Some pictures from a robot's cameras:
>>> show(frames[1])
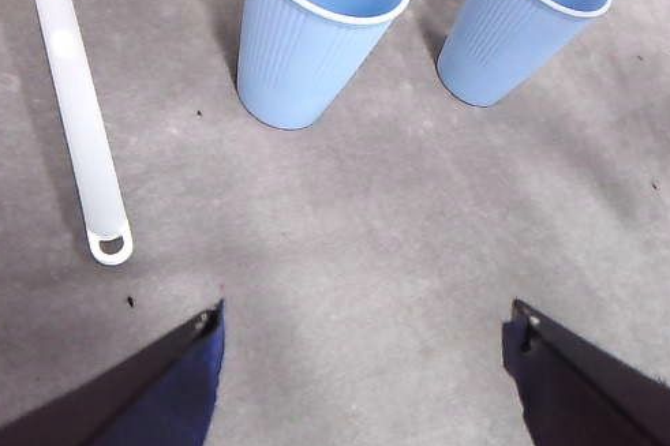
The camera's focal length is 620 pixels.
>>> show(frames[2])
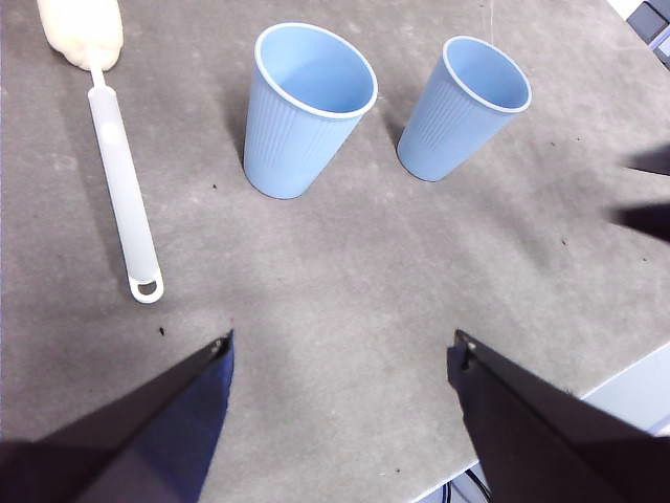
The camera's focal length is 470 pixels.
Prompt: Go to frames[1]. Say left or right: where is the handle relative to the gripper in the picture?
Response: left

